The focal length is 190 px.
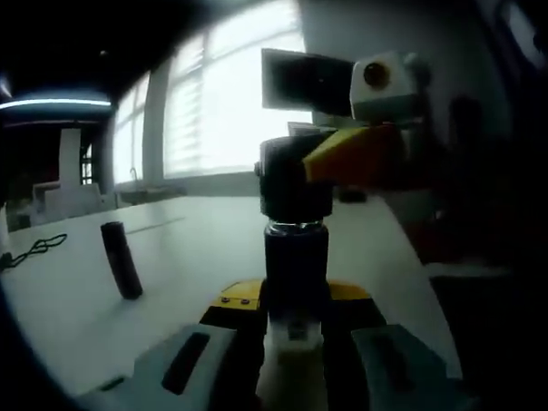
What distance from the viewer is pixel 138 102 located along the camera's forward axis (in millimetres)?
2227

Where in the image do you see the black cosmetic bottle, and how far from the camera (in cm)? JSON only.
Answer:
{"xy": [296, 264], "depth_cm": 8.7}

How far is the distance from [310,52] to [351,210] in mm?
1274

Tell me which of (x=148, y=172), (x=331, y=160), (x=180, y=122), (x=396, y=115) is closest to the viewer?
(x=331, y=160)

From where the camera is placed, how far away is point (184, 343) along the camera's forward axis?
0.05m

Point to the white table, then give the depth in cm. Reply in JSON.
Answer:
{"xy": [198, 246], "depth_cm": 31.5}

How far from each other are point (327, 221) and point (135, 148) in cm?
309.6

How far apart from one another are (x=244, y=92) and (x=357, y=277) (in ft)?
5.35

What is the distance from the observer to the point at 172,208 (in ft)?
2.51

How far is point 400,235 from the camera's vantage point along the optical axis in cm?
27.8

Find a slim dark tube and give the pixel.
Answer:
(122,259)

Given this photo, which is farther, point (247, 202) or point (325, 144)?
point (247, 202)

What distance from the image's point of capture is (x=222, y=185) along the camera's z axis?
5.323ft

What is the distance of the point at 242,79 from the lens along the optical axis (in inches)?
54.82

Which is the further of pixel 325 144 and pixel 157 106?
pixel 157 106

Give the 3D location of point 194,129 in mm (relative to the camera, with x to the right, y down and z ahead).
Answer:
(-803, -748, 1693)

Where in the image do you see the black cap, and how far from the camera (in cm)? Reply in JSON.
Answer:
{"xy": [288, 182], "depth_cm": 8.1}

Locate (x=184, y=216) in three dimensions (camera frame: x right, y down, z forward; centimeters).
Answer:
(-29.1, 3.7, 57.6)

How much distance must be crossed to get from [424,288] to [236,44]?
2139mm

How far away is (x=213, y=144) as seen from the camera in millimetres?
1608

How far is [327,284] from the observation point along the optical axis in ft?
0.33
